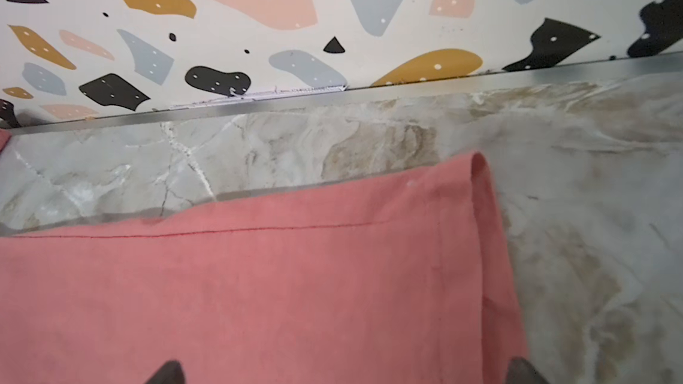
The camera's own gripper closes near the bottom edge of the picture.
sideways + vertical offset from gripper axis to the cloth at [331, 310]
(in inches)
0.1 inches to the left / 1.5 inches down
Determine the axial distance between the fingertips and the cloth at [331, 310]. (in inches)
2.1 inches
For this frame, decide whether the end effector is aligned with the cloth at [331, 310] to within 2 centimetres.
no
